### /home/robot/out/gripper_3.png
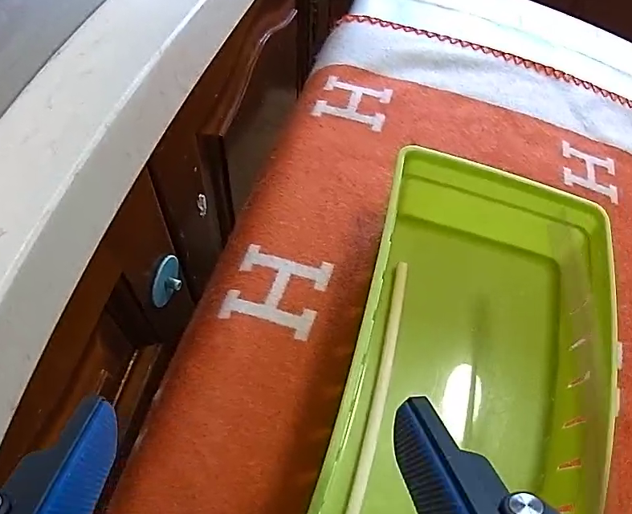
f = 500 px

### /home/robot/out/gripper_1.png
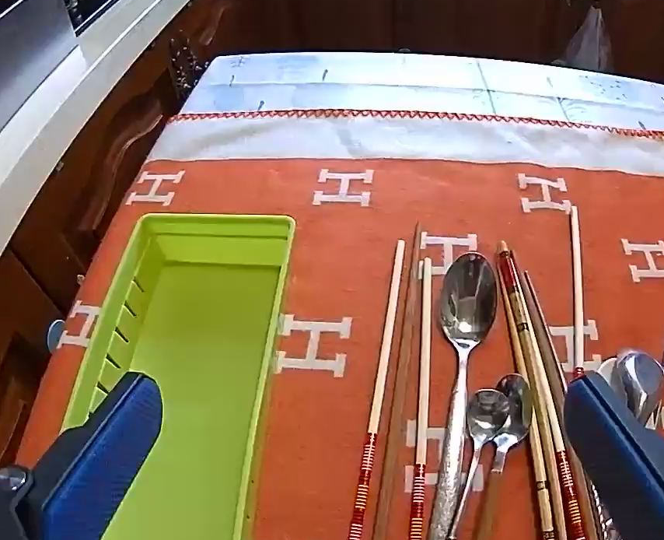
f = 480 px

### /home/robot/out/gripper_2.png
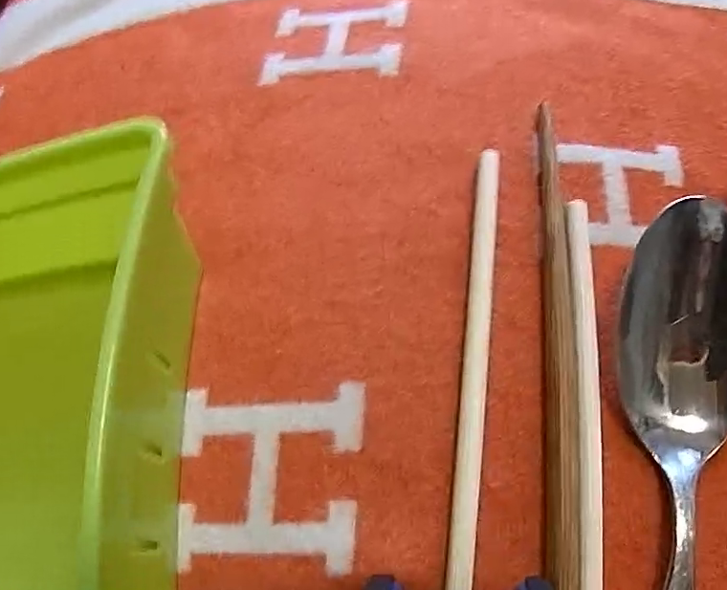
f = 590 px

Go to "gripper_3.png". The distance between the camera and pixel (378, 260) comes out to 203 millimetres.
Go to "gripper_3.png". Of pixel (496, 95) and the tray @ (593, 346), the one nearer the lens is the tray @ (593, 346).
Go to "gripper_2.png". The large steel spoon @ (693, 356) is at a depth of 115 millimetres.
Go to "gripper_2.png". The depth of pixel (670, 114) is 169 millimetres.
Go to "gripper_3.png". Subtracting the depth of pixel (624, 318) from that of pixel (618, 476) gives -48 millimetres.
